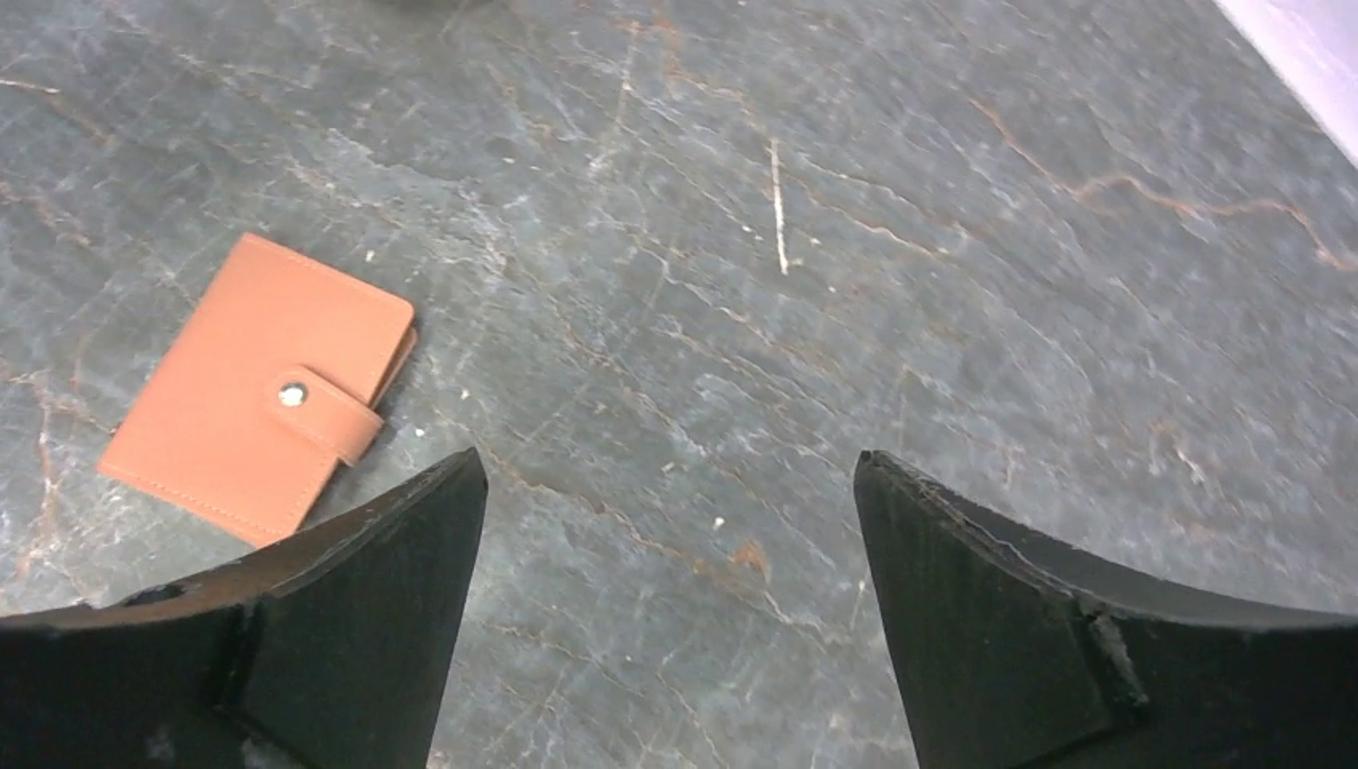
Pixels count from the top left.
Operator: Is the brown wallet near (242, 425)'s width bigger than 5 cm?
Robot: yep
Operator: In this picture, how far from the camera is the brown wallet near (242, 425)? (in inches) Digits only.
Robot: 10.2
